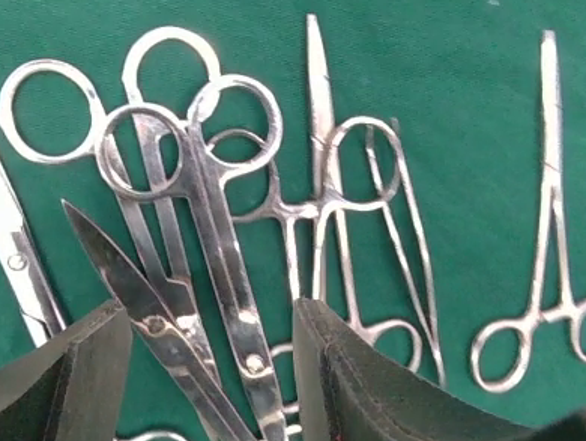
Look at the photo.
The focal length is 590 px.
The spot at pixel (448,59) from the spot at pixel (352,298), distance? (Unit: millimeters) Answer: 81 millimeters
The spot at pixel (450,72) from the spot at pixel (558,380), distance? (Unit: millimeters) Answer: 129 millimeters
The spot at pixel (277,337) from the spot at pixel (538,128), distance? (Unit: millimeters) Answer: 112 millimeters
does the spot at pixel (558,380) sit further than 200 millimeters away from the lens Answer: Yes
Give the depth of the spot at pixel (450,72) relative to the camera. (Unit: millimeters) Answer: 190 millimeters
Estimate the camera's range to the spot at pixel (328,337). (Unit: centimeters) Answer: 11.3 centimeters
